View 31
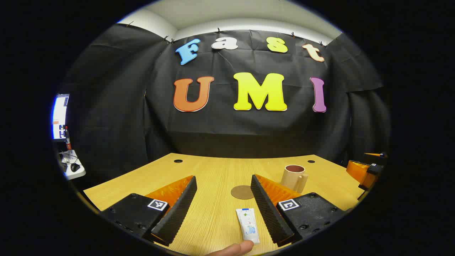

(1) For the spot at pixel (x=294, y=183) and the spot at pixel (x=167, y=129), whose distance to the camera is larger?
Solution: spot at pixel (x=167, y=129)
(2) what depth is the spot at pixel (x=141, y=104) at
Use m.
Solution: 0.602
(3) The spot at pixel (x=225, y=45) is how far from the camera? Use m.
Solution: 0.684
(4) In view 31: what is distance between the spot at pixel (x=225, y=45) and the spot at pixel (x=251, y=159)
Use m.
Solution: 1.011
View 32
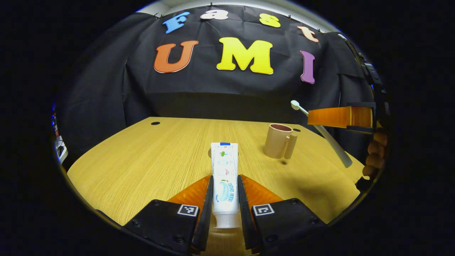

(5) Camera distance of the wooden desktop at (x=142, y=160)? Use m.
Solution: 0.239
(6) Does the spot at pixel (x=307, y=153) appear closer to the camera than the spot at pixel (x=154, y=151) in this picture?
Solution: Nope
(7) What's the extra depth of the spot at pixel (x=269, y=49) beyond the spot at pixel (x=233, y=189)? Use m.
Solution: 0.397
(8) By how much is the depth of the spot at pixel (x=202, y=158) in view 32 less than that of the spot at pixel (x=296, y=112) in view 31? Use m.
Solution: 0.350
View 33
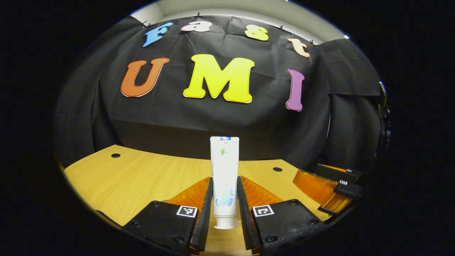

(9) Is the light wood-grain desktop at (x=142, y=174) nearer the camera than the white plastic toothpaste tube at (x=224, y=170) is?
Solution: Nope
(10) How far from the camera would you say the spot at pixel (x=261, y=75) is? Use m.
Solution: 0.544
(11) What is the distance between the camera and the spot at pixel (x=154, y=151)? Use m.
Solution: 0.488
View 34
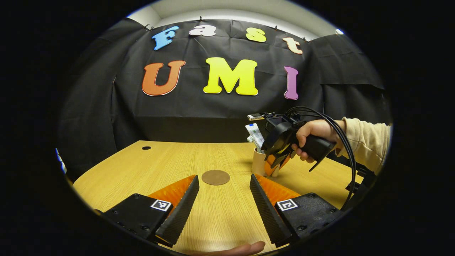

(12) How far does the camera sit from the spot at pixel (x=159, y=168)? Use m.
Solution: 0.335
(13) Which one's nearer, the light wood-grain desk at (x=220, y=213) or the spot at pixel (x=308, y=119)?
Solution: light wood-grain desk at (x=220, y=213)
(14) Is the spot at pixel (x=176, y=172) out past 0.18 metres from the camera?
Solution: Yep
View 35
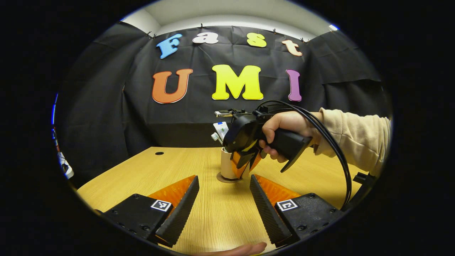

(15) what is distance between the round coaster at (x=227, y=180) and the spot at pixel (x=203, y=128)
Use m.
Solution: 0.431
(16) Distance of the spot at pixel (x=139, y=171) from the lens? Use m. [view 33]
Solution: 0.304
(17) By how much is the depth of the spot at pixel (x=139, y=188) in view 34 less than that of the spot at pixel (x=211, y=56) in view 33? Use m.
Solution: 0.286
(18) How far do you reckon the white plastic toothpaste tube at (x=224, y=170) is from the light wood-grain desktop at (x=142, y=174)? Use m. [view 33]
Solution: 0.365
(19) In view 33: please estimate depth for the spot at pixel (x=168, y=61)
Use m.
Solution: 0.450
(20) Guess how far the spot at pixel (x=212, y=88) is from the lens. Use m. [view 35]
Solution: 0.682
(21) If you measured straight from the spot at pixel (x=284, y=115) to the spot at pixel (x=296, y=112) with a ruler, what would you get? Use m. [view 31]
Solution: 0.096
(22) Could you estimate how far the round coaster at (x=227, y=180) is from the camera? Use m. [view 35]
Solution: 0.320
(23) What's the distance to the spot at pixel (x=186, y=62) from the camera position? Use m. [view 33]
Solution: 0.473
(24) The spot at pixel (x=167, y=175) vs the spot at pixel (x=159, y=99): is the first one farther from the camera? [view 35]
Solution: Nope
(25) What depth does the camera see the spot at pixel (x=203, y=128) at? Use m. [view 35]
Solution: 0.681
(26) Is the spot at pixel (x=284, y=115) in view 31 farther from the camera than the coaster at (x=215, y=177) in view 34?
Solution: Yep
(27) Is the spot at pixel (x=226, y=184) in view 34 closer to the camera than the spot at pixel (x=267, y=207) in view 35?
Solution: Nope
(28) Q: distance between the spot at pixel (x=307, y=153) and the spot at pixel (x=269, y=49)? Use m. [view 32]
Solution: 0.709
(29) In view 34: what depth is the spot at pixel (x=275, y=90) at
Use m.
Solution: 0.687
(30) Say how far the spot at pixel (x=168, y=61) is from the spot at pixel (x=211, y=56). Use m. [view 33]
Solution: 0.238
